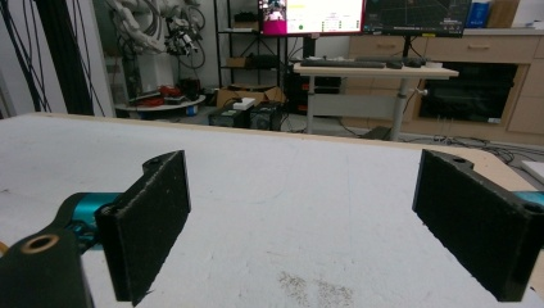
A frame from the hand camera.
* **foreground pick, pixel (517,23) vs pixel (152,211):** pixel (152,211)
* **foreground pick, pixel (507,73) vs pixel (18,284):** pixel (18,284)
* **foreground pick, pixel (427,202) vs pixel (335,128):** pixel (427,202)
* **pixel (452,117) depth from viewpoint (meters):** 2.29
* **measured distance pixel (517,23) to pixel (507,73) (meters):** 0.47
